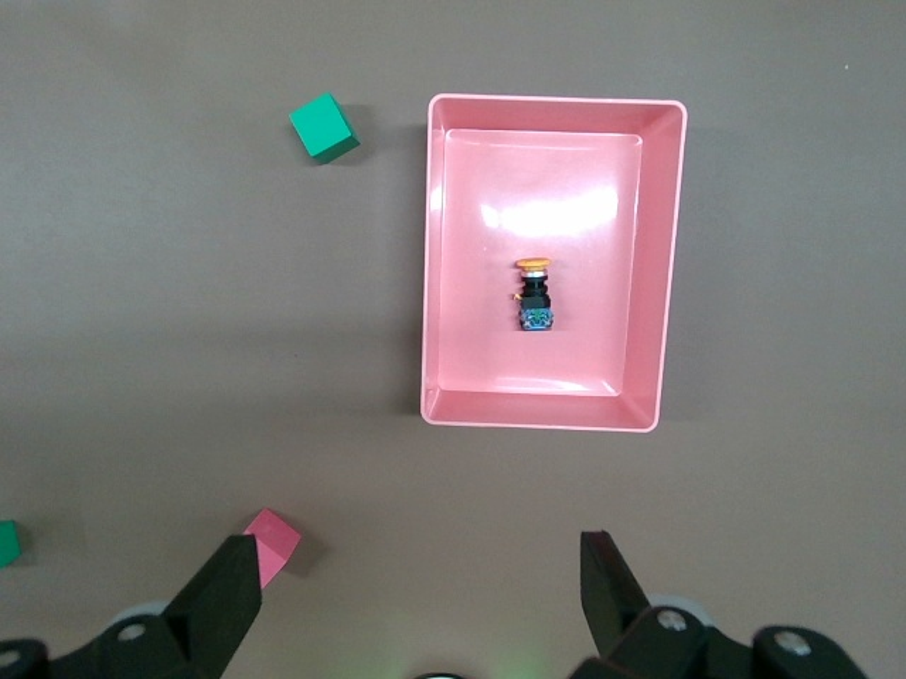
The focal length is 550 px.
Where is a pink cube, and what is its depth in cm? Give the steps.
Position in the image: (275, 538)
Edges: (245, 530), (285, 565)
Apparent size = sqrt((285 - 245)^2 + (565 - 530)^2) = 53 px
True size ≈ 6.3 cm
Distance = focal length * true size / apparent size = 550 * 6.3 / 53 = 65.4 cm
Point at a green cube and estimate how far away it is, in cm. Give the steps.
Position in the image: (322, 126)
Edges: (309, 102), (339, 156)
Apparent size = sqrt((339 - 309)^2 + (156 - 102)^2) = 62 px
True size ≈ 6.1 cm
Distance = focal length * true size / apparent size = 550 * 6.1 / 62 = 54.1 cm
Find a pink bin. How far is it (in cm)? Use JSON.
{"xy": [564, 180], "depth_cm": 61.2}
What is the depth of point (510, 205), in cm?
61.9
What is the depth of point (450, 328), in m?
0.645
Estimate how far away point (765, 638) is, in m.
0.098
